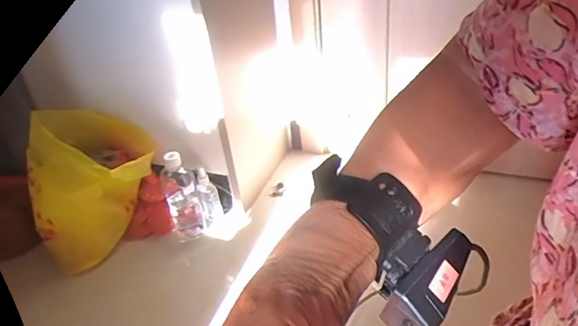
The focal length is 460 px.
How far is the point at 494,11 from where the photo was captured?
0.243m

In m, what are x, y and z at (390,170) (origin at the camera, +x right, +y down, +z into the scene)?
(0.059, 0.004, 0.267)

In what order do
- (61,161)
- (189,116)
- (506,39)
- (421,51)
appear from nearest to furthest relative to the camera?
(506,39) < (61,161) < (421,51) < (189,116)

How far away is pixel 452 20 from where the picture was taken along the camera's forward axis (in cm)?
92.8

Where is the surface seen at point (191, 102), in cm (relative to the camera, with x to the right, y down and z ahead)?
(-27.9, -17.3, 130.4)

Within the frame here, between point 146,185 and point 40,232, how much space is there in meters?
0.230

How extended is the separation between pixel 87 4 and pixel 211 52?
37.2 cm

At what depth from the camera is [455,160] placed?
272 millimetres

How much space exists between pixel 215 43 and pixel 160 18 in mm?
264

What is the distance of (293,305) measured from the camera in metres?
0.204

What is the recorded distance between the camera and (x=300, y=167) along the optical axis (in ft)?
3.724

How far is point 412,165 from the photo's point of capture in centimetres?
26.6

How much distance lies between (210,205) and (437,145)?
2.581ft

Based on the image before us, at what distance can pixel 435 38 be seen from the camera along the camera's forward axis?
95.0 cm

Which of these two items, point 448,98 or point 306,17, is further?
point 306,17

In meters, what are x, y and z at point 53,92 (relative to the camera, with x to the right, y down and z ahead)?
(-0.576, -0.172, 1.115)

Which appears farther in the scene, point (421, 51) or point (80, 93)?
point (80, 93)

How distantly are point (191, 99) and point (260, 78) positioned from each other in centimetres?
21.3

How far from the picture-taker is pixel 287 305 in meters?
0.203

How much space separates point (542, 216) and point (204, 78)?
1107 mm

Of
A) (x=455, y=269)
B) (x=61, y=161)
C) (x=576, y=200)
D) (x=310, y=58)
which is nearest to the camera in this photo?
(x=576, y=200)

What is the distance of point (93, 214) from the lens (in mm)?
908

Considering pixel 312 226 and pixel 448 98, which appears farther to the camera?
pixel 448 98
